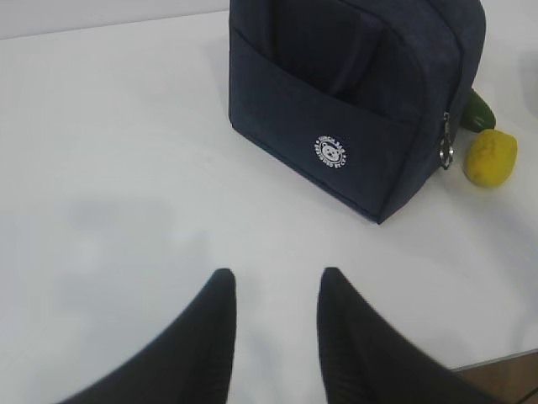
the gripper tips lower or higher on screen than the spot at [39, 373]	higher
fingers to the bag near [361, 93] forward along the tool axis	23 centimetres
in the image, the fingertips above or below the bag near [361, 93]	below
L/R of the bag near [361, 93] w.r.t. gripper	right
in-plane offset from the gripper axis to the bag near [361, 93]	right by 7 centimetres and up by 3 centimetres
